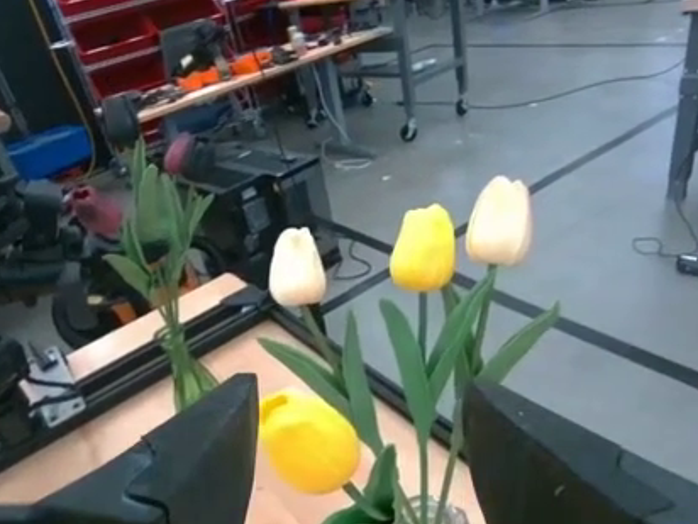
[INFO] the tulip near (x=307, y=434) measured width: 3.3 cm
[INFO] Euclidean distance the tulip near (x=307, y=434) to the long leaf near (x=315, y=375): 13.3 cm
